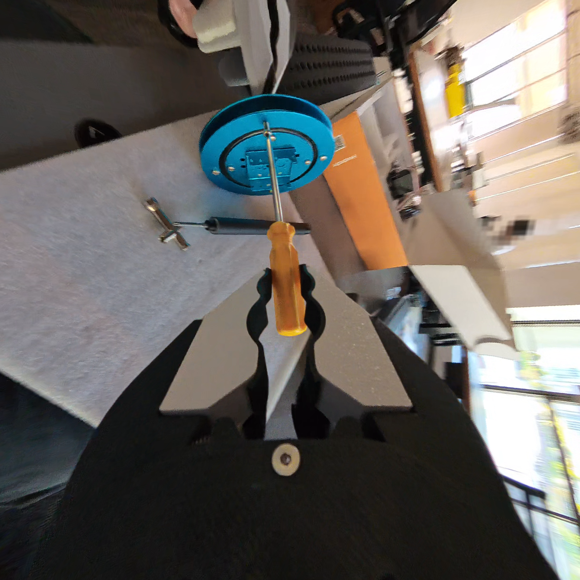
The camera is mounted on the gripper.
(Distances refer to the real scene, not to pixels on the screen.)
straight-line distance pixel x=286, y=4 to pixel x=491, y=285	79 cm.
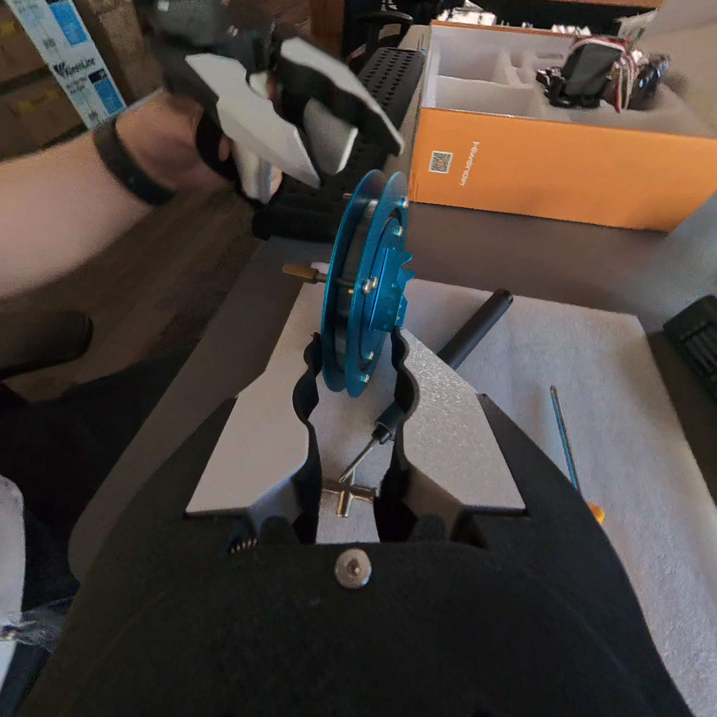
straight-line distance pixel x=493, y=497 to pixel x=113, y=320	145 cm.
